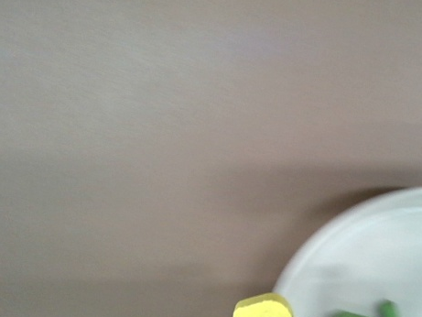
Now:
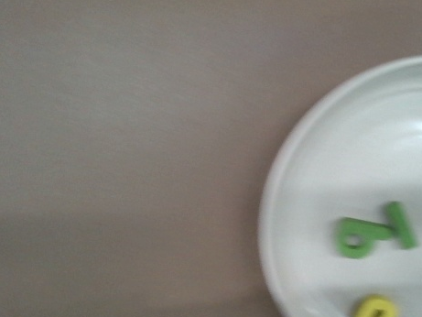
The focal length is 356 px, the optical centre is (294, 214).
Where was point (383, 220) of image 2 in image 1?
[376, 316]
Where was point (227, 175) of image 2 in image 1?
[231, 259]
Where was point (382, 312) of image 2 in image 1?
out of view
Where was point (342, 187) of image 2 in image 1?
[343, 283]
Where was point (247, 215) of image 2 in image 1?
hidden
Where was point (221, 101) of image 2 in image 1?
[233, 187]
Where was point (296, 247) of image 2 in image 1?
out of view
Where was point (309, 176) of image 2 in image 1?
[314, 273]
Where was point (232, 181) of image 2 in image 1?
[235, 265]
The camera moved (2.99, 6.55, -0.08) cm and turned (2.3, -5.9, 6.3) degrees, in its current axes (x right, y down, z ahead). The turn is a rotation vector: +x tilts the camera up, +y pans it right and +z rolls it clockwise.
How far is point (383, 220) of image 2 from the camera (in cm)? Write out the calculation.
Match in image 1: (376, 316)
Lens distortion: small
Corrected for the turn = (376, 316) rotated by (-2.3, 5.9, -6.3) degrees = (429, 323)
Disparity in y = 323 - 220 = 103 px
Pixels from centre = 323 - 214 = 109 px
Depth = (focal length * move down - pixels from centre * move ahead) / disparity = (356 * 6.55 - 109 * (-0.08)) / 103 = (2331.8 - (-8.72)) / 103 = 2340.52 / 103 = 22.7 cm
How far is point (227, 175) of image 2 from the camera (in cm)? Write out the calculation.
Match in image 1: (231, 259)
Lens distortion: small
Corrected for the turn = (231, 259) rotated by (-2.3, 5.9, -6.3) degrees = (274, 278)
Disparity in y = 278 - 175 = 103 px
Pixels from centre = 278 - 214 = 64 px
Depth = (focal length * move down - pixels from centre * move ahead) / disparity = (356 * 6.55 - 64 * (-0.08)) / 103 = (2331.8 - (-5.12)) / 103 = 2336.92 / 103 = 22.7 cm
